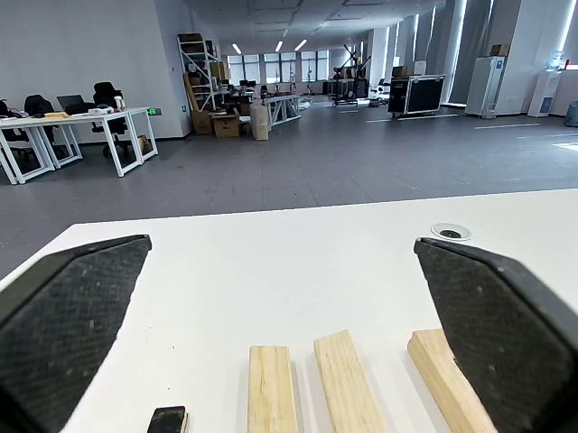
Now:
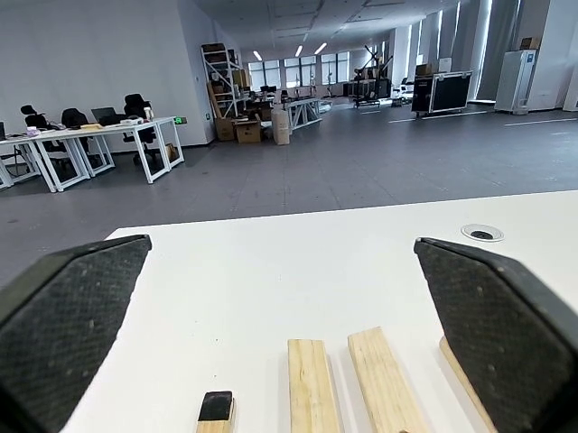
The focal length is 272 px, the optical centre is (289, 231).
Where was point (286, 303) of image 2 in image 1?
[252, 306]
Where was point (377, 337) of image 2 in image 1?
[344, 341]
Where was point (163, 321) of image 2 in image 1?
hidden
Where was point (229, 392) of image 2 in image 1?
[182, 408]
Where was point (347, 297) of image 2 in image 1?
[316, 298]
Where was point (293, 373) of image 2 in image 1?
[254, 385]
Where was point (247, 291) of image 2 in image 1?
[212, 293]
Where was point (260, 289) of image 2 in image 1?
[225, 290]
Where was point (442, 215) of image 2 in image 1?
[413, 214]
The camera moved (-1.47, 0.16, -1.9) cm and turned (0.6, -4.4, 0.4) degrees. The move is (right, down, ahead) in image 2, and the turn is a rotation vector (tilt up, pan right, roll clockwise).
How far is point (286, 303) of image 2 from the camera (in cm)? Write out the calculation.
Match in image 1: (252, 306)
Lens distortion: small
With the camera's turn undone = (252, 306) rotated by (-0.6, 4.4, -0.4) degrees = (274, 309)
Disparity in x = 274 − 286 = -12 px
Pixels from centre = 274 − 289 = -15 px
Depth = (focal length × move right − pixels from centre × move ahead) ÷ disparity = (272 × (-1.47) − (-15) × (-1.9)) ÷ (-12) = (-399.84 − 28.5) ÷ (-12) = -428.34 ÷ (-12) = 35.7 cm
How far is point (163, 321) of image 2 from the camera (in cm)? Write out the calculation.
Match in image 1: hidden, so can't triangulate
Depth by eye ≈ 34.4 cm
